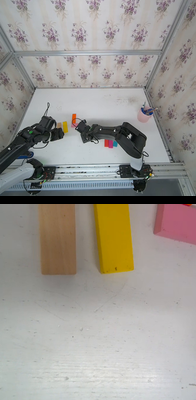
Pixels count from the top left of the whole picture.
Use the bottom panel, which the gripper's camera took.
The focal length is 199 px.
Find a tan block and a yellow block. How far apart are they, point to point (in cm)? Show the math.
Tan block: at (58, 214), depth ≈ 16.6 cm
Yellow block: at (111, 215), depth ≈ 17.3 cm
Offset in the image plane ≈ 4.5 cm
Depth offset = 17.3 - 16.6 = 0.7 cm
Straight-line distance = √(offset in the image plane² + depth offset²) = √(4.5² + 0.7²) = 4.6 cm
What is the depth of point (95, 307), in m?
0.189
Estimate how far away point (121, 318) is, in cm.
19.6
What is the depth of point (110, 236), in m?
0.174
